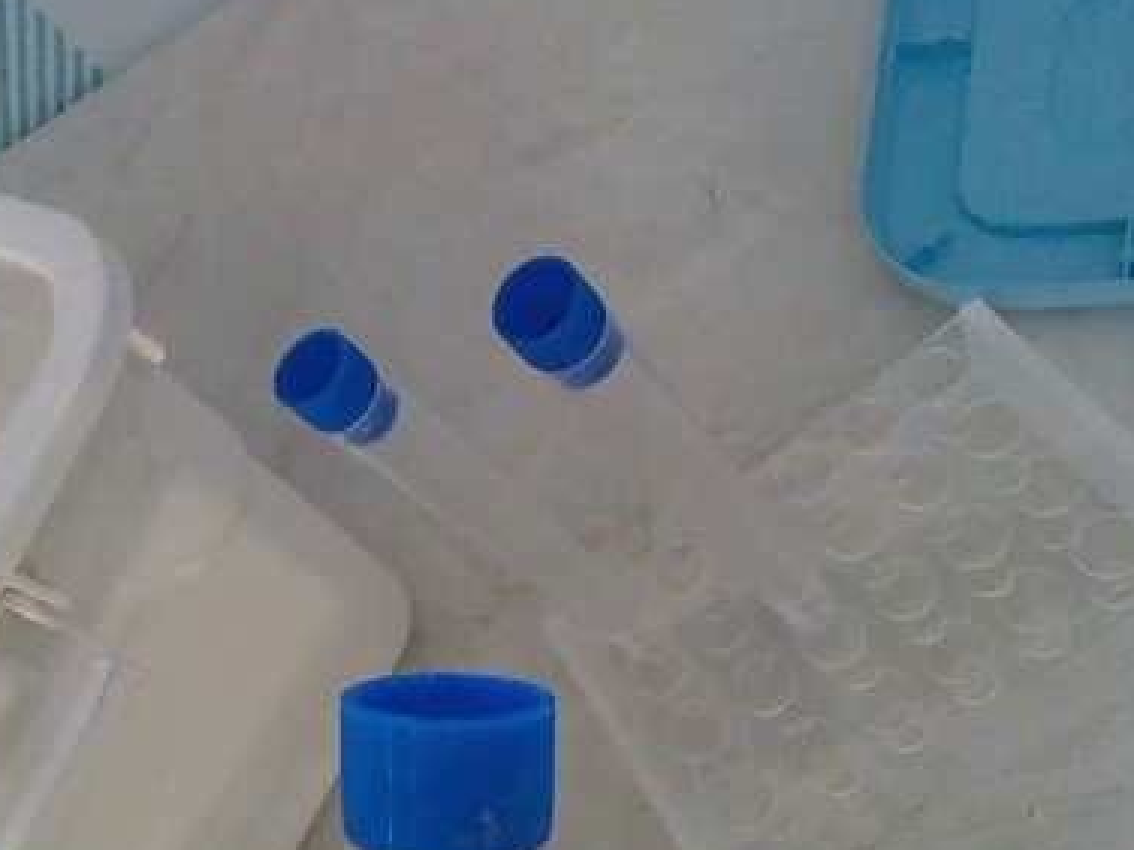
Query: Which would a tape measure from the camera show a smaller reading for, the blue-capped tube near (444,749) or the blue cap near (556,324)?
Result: the blue-capped tube
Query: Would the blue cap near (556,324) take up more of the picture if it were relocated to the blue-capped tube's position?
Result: yes
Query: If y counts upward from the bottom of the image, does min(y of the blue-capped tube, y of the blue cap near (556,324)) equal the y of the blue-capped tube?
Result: yes
